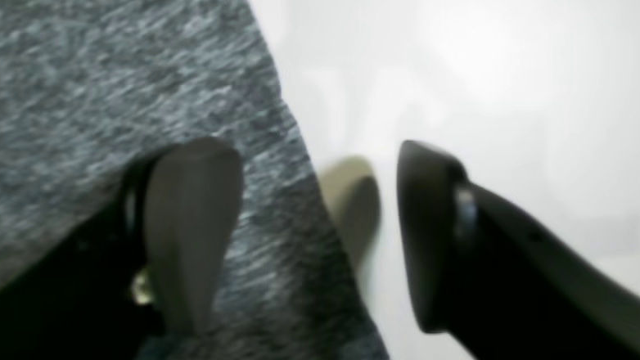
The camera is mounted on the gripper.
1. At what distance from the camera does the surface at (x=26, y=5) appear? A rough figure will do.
11 cm
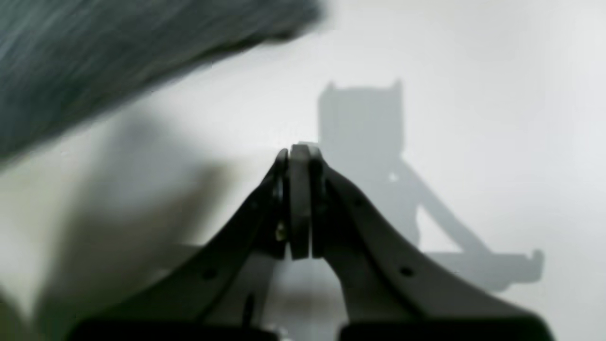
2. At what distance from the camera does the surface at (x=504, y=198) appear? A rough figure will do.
13 cm
